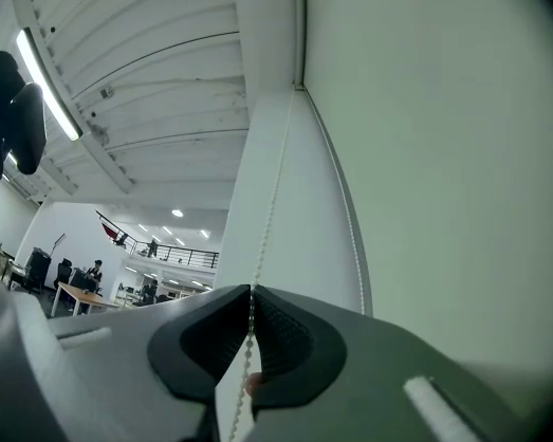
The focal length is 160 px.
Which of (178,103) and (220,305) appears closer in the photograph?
(220,305)

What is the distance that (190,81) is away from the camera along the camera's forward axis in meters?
0.75

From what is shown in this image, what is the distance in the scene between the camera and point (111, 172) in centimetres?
124.6

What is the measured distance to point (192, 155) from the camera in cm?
130.6

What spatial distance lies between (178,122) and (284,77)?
0.93 meters

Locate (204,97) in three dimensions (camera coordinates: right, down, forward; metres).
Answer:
(-0.483, -0.864, 0.866)

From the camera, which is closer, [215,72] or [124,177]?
[215,72]

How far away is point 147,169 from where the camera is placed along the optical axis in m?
1.41

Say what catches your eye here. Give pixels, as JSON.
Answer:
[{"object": "bead chain", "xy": [268, 222]}]

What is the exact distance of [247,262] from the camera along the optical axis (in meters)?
0.21

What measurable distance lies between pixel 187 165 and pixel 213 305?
1.69 metres

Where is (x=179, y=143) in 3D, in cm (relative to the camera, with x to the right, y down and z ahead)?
(-85.9, -69.7, 117.5)

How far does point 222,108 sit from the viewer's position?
95.0cm

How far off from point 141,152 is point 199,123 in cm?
80.5

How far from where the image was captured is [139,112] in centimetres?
85.9

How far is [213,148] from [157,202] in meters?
1.03

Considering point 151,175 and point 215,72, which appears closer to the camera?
point 215,72

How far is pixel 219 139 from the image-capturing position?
1.17 metres
